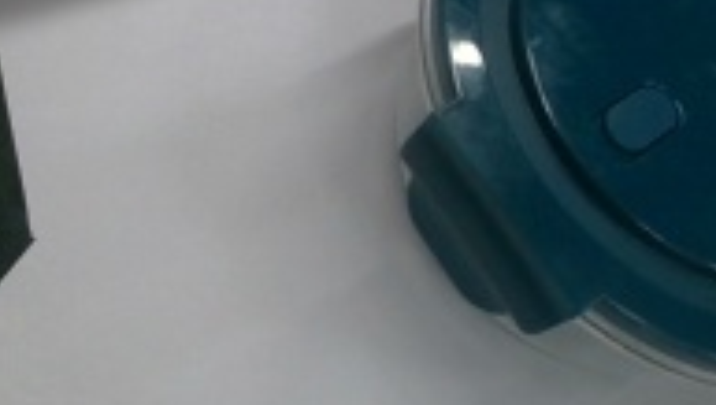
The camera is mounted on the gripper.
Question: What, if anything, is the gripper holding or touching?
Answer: Nothing that can be seen

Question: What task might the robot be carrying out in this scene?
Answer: It may be approaching a lidded container, but the exact task isn't clear.

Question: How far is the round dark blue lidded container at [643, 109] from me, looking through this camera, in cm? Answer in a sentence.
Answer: From where the picture was taken, the round dark blue lidded container at [643, 109] is about 18.5 cm away.

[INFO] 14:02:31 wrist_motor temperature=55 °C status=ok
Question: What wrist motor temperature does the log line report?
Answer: 55 °C

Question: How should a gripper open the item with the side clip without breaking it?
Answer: Lift the clip gently first

